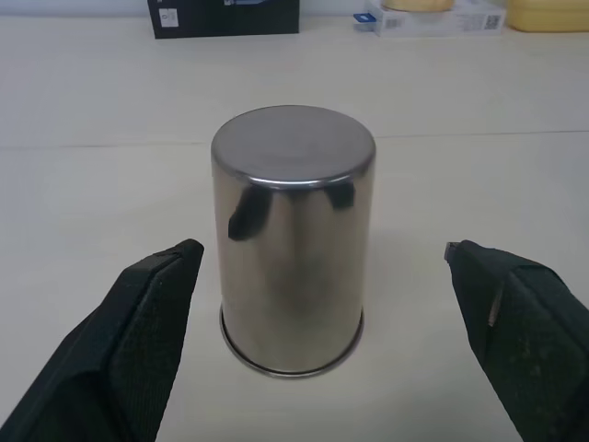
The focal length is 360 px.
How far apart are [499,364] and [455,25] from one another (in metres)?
0.524

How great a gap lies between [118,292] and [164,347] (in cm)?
1.5

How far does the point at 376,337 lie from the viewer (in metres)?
0.137

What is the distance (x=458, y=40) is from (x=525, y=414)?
0.532 m

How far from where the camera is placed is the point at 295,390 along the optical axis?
0.122 m

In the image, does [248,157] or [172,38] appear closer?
[248,157]

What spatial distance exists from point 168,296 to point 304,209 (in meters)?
0.040

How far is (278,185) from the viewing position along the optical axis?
0.092 meters

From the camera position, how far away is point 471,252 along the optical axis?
0.086m

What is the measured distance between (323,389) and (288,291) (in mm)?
40

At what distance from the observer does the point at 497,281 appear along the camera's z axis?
0.074m

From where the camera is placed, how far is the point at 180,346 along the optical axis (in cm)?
8.3

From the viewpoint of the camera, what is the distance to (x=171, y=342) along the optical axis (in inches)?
3.03

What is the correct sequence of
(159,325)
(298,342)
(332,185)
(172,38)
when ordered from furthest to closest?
(172,38) → (298,342) → (332,185) → (159,325)

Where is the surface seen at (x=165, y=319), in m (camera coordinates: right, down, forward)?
(-0.027, 0.020, 0.074)

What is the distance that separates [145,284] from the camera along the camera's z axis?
0.070 meters

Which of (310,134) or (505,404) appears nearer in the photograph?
(505,404)

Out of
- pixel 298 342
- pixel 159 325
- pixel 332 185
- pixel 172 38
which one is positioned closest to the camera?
pixel 159 325

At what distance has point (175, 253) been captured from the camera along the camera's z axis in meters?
0.087

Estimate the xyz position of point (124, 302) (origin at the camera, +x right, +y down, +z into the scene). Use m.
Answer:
(-0.031, 0.015, 0.066)

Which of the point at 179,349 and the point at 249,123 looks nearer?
the point at 179,349

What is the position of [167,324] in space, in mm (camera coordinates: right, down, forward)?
(-26, 21, 75)

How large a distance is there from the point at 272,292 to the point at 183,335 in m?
0.033
